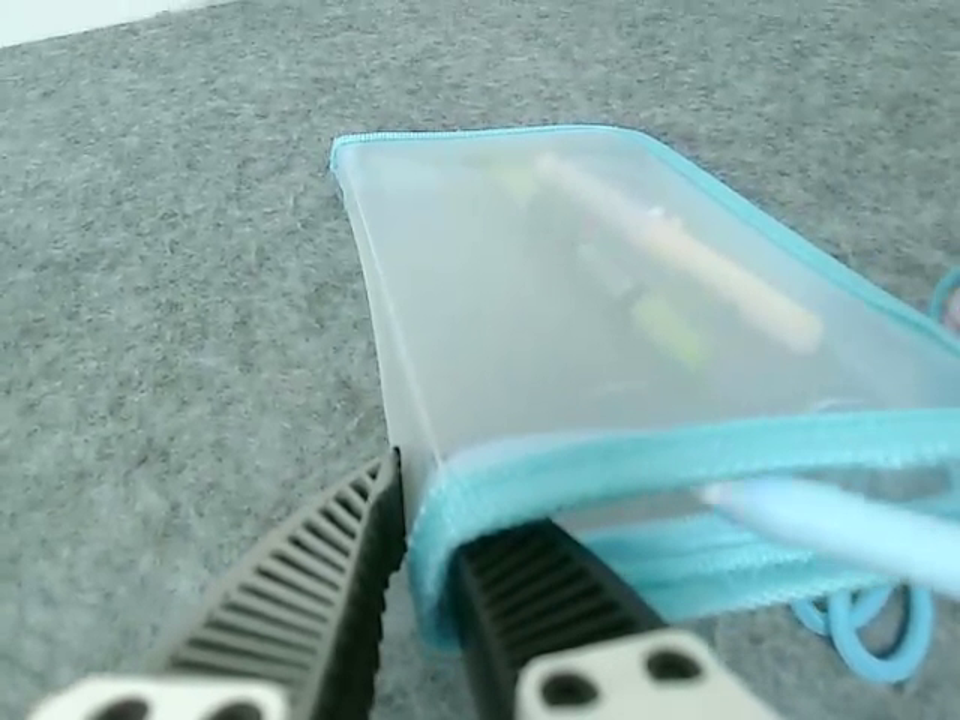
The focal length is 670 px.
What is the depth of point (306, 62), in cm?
30.3
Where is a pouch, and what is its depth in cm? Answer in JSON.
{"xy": [608, 338], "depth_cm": 20.0}
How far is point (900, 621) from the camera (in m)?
0.166
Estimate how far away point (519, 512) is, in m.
0.098
